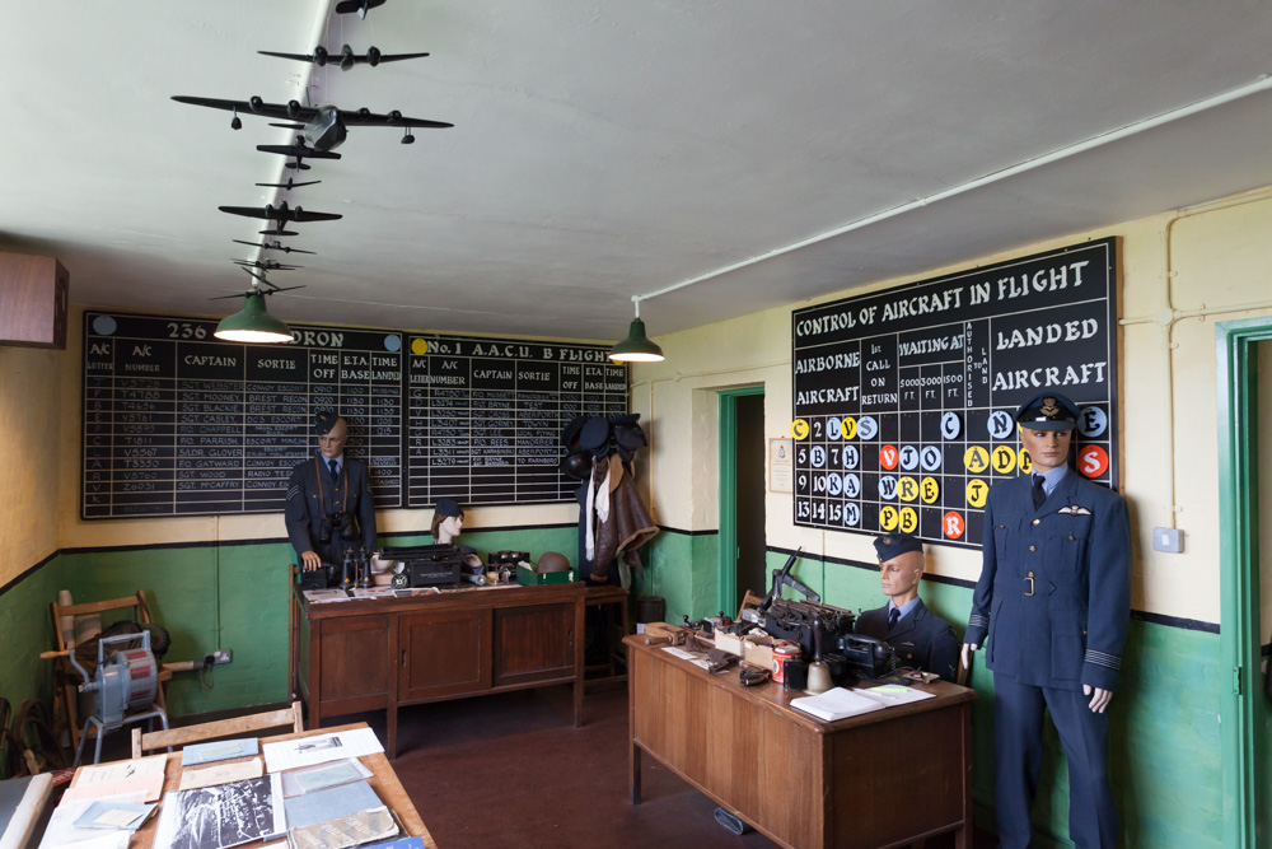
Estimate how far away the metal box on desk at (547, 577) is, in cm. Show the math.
Opposite edges: (516, 574), (576, 579)
Real size ≈ 42.4 cm
Size in the image = √((576 − 516)² + (579 − 574)²) = 60 px
Focal length ≈ 790 px
Depth = focal length × real size / size in the image = 790 × 42.4 / 60 = 558.3 cm
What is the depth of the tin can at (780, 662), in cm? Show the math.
Opposite edges: (786, 640), (782, 684)
Real size ≈ 19.2 cm
Size in the image = √((786 − 782)² + (684 − 640)²) = 44 px
Depth = focal length × real size / size in the image = 790 × 19.2 / 44 = 344.7 cm
